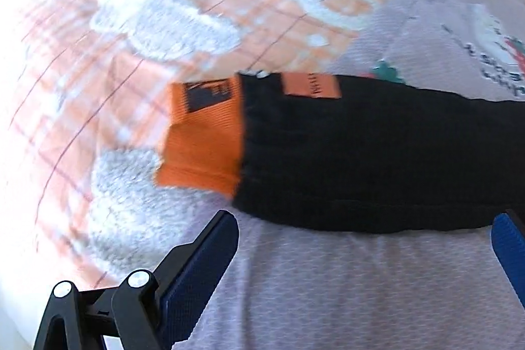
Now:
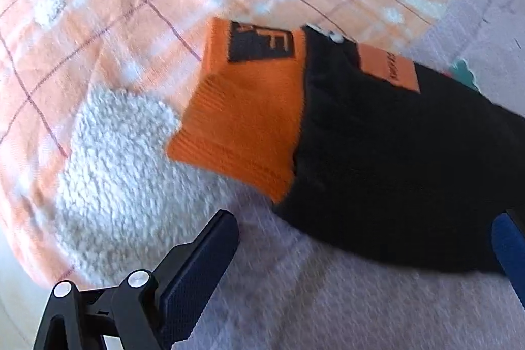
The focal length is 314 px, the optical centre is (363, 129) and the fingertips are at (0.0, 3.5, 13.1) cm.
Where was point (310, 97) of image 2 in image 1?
[246, 123]
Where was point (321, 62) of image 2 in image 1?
[250, 96]
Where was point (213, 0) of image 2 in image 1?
[169, 70]
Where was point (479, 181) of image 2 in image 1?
[403, 157]
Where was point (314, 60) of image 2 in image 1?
[245, 96]
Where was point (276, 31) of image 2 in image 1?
[218, 81]
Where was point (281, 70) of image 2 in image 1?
[224, 109]
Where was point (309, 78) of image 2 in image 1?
[243, 110]
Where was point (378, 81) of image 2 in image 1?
[301, 98]
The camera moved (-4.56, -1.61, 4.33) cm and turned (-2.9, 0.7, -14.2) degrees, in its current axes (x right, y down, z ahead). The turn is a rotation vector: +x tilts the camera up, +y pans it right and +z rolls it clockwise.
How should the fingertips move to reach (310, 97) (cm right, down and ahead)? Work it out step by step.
Same point in image 1: (246, 123)
Lens distortion: too large to triangulate
Depth by eye ≈ 13.8 cm
Right of the camera = (x - centre x) · depth / focal length = (310 - 363) · 13.8 / 314 = -2.3 cm
Down from the camera = (y - centre y) · depth / focal length = (97 - 129) · 13.8 / 314 = -1.4 cm
From the fingertips = (right, down, depth) - fingertips = (-2.3, -1.4, 13.8) - (0.0, 3.5, 13.1) = (-2.3, -4.9, 0.7) cm
Between the fingers? no
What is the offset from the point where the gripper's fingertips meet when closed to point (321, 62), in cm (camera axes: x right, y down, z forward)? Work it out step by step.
Same point in image 1: (250, 96)
Lens distortion: too large to triangulate
Depth by eye ≈ 15.0 cm
Right of the camera = (x - centre x) · depth / focal length = (321 - 363) · 15.0 / 314 = -2.0 cm
Down from the camera = (y - centre y) · depth / focal length = (62 - 129) · 15.0 / 314 = -3.2 cm
From the fingertips = (right, down, depth) - fingertips = (-2.0, -3.2, 15.0) - (0.0, 3.5, 13.1) = (-2.0, -6.7, 1.9) cm
Between the fingers? no
